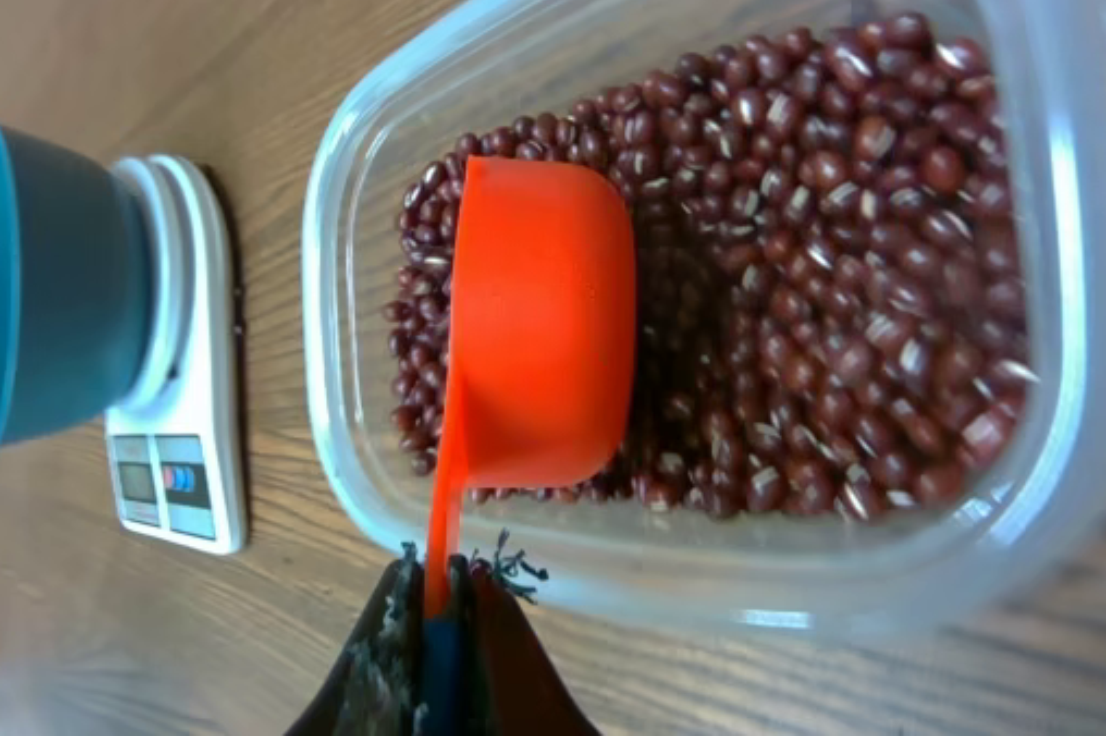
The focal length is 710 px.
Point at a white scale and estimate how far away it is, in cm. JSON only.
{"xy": [170, 423], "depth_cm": 38.2}
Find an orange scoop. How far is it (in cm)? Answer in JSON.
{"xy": [543, 345], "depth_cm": 11.3}
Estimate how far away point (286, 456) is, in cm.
33.7
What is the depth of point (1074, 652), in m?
0.130
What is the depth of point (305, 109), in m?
0.330
